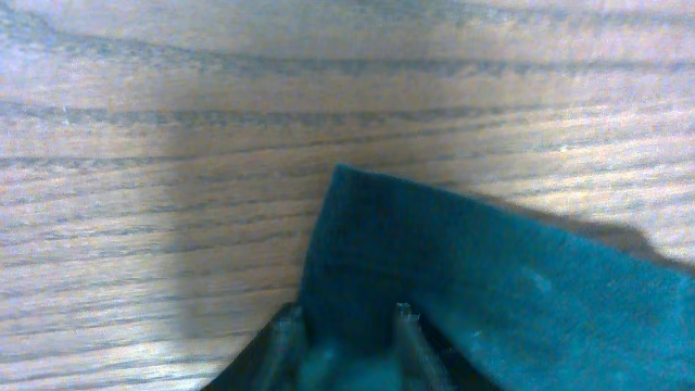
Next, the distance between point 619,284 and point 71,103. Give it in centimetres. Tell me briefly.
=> Looks like 15.4 cm.
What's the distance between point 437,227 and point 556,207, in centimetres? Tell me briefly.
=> Around 3.4 cm, point to point.
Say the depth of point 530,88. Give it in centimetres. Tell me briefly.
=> Roughly 9.3 cm.
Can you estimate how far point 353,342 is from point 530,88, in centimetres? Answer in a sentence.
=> The distance is about 8.4 cm.
